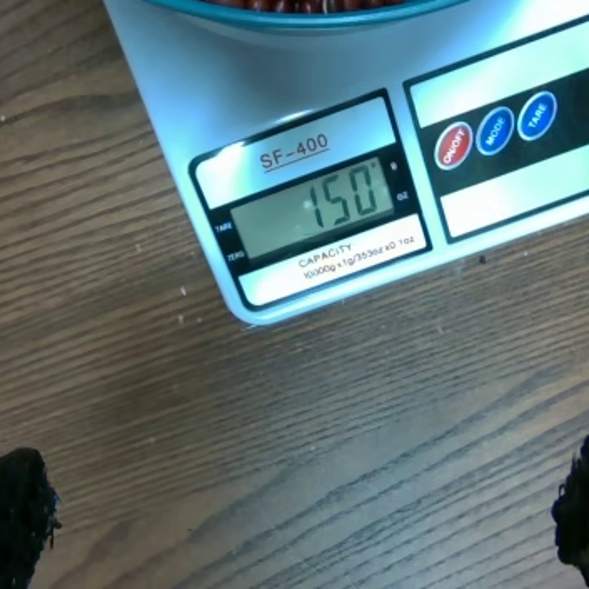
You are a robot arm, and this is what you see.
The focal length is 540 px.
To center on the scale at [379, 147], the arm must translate right.
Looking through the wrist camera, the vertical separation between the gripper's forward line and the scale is 3.6 centimetres up.
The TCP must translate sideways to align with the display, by 0.9 centimetres right.
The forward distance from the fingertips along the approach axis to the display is 10.5 centimetres.
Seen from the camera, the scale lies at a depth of 17.7 centimetres.
